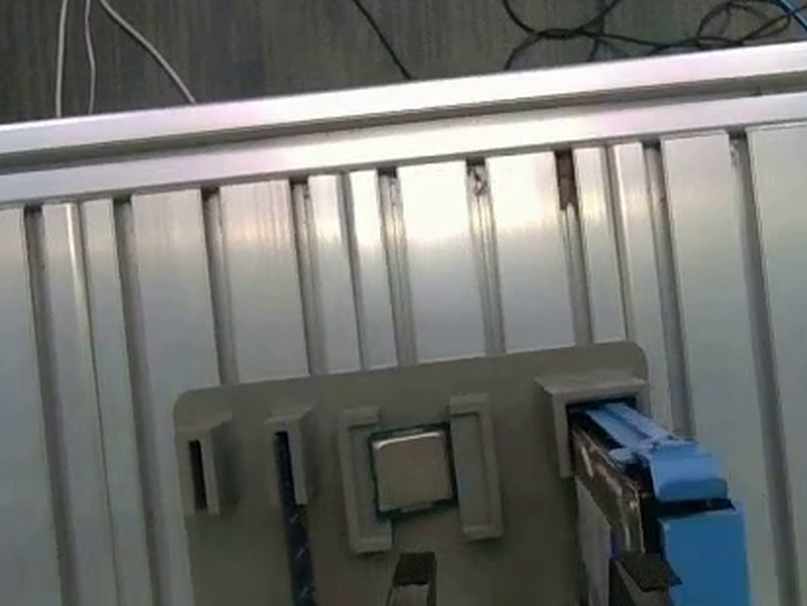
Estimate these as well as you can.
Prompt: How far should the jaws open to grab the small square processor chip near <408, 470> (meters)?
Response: I'd estimate 0.03 meters.

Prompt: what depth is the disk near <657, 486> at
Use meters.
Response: 0.19 meters, roughly.

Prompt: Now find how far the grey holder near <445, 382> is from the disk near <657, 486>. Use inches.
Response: The distance is about 6 inches.

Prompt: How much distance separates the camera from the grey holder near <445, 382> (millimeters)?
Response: 337 millimeters.

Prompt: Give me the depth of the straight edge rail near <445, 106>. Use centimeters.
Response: I'd estimate 35 centimeters.

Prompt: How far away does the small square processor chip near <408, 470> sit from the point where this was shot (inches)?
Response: It's roughly 13 inches from the lens.

